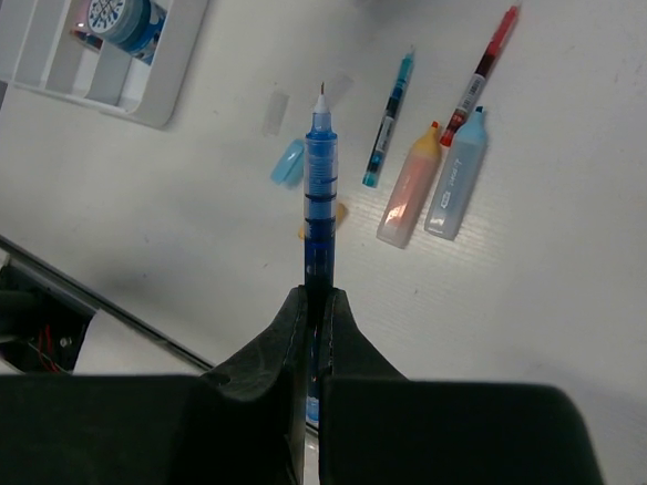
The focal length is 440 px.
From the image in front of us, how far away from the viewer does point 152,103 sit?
18.31 inches

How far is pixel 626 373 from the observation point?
0.883 ft

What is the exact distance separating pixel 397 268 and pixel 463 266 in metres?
0.052

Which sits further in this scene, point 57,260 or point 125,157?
point 57,260

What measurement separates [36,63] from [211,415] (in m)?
0.743

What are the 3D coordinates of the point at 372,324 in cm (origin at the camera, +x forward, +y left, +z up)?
(35.3, -4.0, -6.7)

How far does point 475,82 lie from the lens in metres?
0.327

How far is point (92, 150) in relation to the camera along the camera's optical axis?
21.76 inches

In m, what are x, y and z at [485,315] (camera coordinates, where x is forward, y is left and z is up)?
(0.313, -0.119, -0.053)

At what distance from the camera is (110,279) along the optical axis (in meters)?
0.511

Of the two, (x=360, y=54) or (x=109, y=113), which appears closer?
(x=360, y=54)

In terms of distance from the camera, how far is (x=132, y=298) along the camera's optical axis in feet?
1.608

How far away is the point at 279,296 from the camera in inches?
15.69

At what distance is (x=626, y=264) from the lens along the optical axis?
27.5cm

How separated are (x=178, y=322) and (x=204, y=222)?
0.108m

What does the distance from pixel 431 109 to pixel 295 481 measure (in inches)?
12.84

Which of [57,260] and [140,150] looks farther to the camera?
[57,260]

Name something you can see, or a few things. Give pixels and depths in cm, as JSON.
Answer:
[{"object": "table", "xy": [227, 224], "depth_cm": 43.6}, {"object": "blue-white roll", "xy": [117, 8], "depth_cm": 44.2}]
